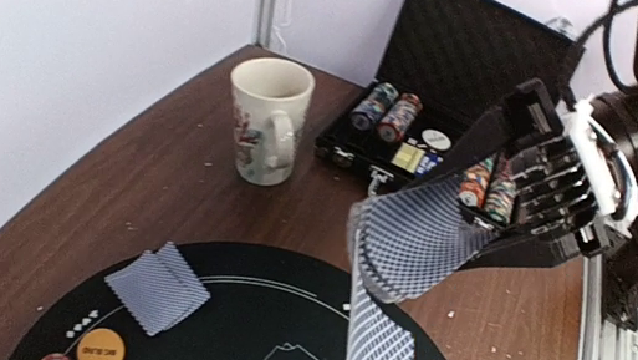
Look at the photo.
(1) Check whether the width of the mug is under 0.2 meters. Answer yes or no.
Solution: Yes.
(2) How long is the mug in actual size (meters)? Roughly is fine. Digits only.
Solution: 0.16
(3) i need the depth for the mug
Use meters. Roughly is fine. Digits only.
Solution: 0.44
